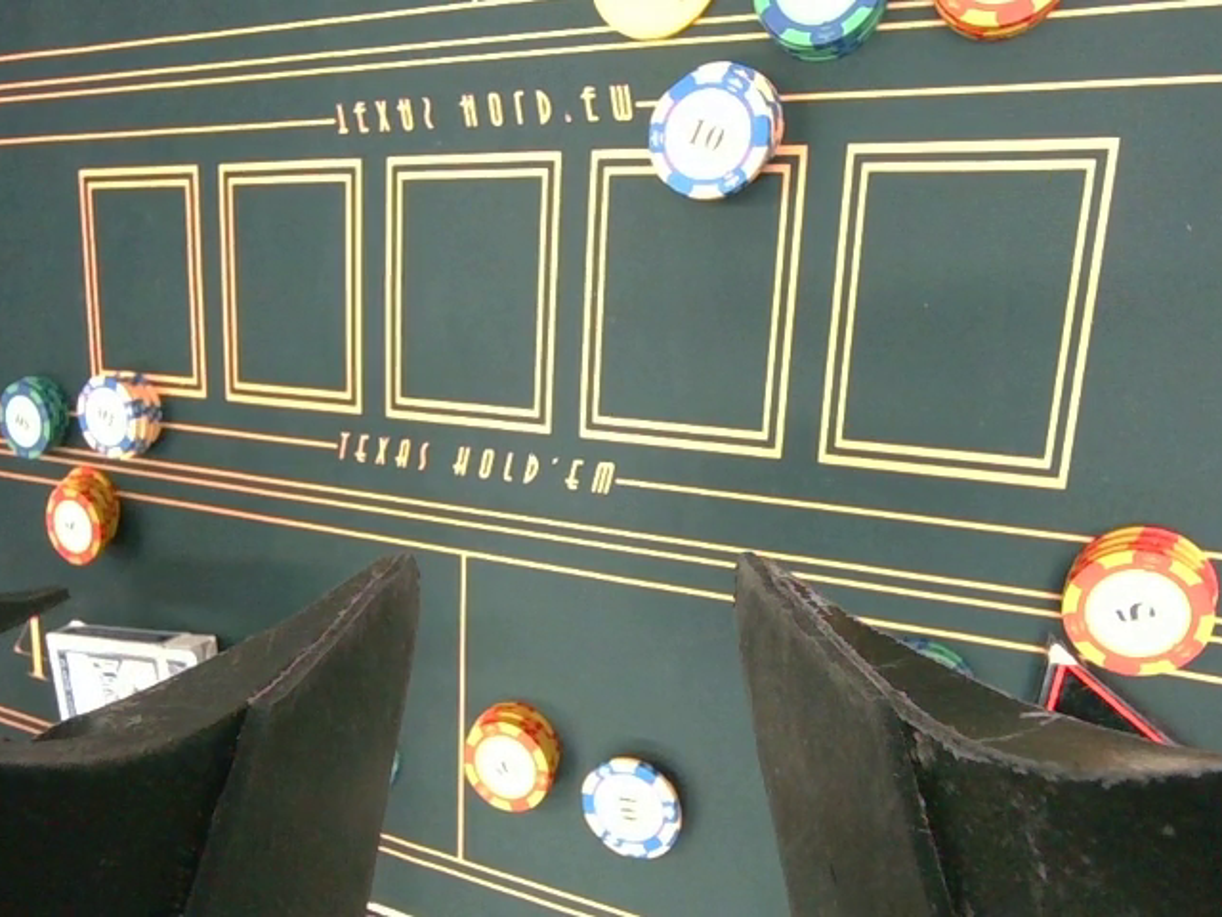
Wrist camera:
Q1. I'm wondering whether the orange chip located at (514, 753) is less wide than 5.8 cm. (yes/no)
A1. yes

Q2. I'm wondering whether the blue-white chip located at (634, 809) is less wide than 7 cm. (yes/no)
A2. yes

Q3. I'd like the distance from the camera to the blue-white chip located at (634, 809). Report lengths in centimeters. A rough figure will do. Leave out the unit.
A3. 33

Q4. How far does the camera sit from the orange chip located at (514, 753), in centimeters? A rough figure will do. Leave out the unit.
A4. 35

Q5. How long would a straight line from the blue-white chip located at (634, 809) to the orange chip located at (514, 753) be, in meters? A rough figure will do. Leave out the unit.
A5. 0.05

